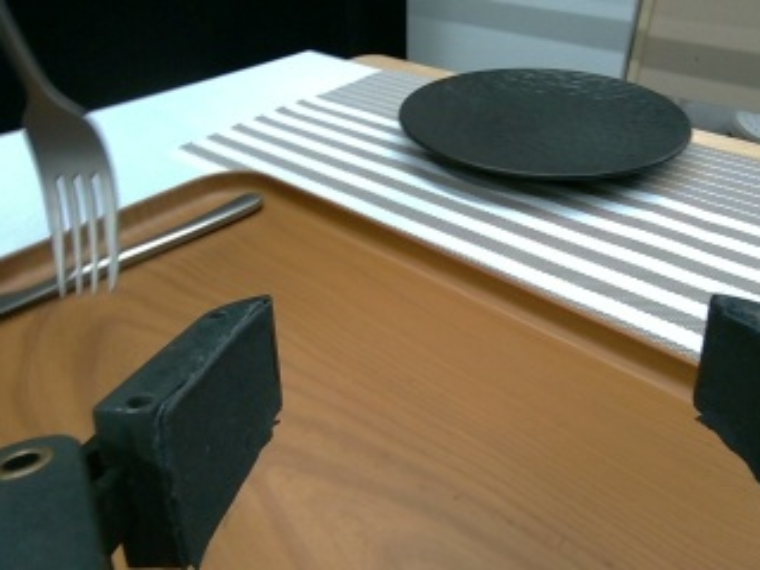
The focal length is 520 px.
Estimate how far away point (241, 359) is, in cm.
8.0
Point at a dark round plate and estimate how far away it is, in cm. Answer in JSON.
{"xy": [526, 124], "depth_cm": 39.6}
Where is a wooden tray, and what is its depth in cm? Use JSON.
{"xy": [490, 445], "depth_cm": 18.1}
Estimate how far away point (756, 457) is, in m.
0.08
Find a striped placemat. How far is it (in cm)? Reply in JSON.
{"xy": [732, 224], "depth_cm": 29.9}
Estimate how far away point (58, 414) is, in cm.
19.0
